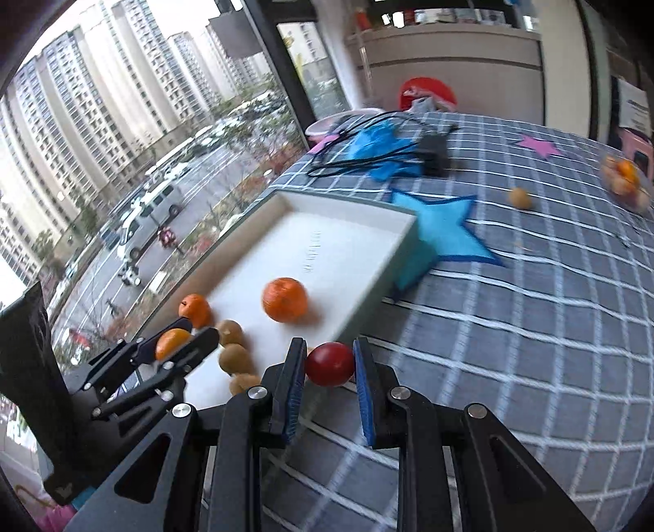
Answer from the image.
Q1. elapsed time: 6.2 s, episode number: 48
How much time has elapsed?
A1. The elapsed time is 6.2 seconds.

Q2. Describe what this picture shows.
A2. A black gripper is at a small red fruit beside a white tray of oranges and brownish fruits, on a grey checked cloth near a window overlooking a street and tall buildings.

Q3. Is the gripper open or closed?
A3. Partly open, around a red fruit

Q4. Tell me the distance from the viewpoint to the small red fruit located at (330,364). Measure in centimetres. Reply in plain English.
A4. Close to 10.9cm.

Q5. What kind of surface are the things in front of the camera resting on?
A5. A bed or table with a grey checked cloth

